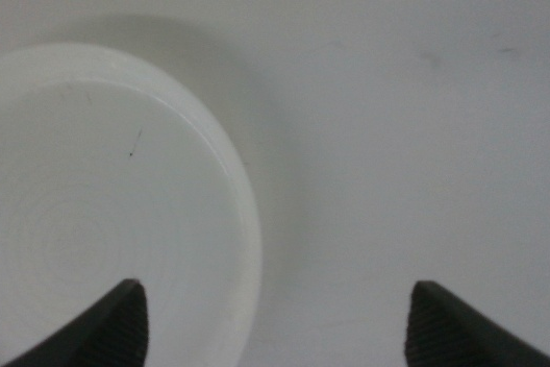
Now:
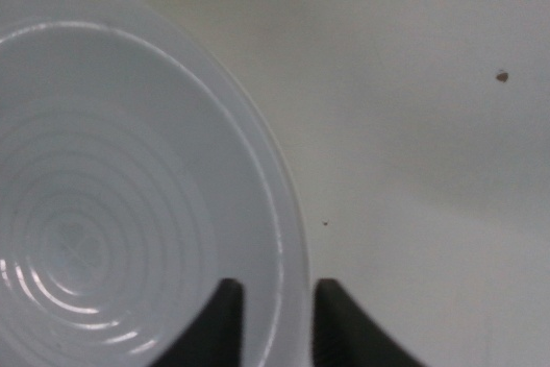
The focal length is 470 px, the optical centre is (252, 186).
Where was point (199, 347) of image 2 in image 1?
on the gripper
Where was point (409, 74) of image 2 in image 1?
out of view
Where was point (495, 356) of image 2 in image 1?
out of view
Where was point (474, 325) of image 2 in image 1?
out of view
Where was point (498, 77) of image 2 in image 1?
out of view
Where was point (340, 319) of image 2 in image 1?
on the gripper
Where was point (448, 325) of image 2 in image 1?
out of view
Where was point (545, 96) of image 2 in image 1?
out of view
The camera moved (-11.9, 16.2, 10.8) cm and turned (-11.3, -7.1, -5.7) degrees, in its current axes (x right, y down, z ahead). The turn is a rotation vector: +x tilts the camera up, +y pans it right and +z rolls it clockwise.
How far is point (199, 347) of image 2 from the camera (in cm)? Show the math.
Match in image 1: it moves with the camera, so can't triangulate
Estimated depth ≈ 8.9 cm
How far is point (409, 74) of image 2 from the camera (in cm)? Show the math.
Match in image 1: out of view, so can't triangulate
Estimated depth ≈ 15.2 cm
